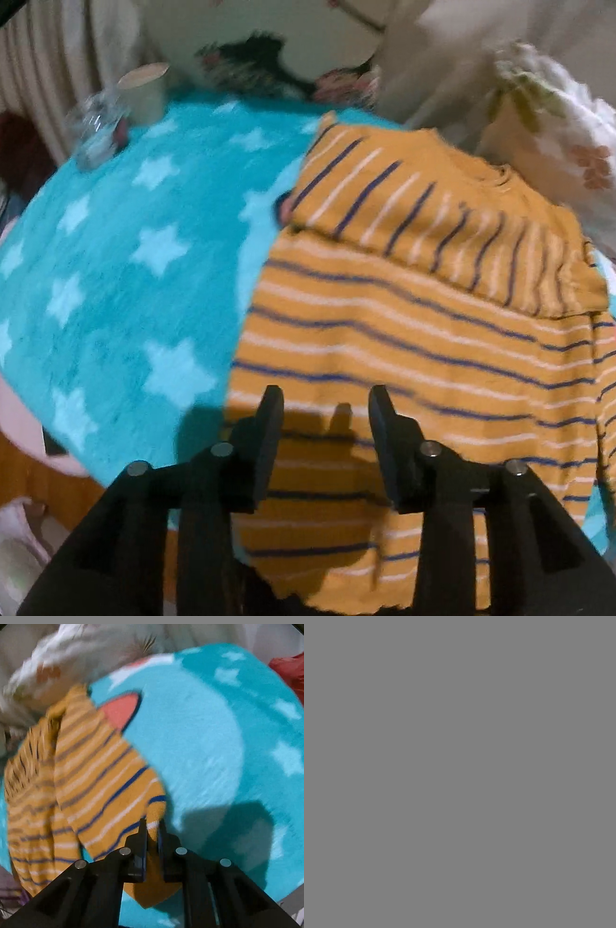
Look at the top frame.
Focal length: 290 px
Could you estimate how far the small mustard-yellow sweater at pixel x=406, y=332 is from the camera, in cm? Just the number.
20.7

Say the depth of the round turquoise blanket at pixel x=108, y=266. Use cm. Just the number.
22.2

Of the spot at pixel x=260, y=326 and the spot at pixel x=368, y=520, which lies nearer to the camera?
spot at pixel x=368, y=520

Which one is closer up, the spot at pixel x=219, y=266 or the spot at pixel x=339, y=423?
spot at pixel x=339, y=423

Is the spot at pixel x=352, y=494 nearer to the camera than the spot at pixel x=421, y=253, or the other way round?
spot at pixel x=352, y=494

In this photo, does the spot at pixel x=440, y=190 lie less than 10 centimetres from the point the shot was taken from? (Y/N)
N

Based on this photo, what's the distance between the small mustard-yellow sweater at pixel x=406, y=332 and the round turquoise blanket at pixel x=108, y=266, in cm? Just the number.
26.7

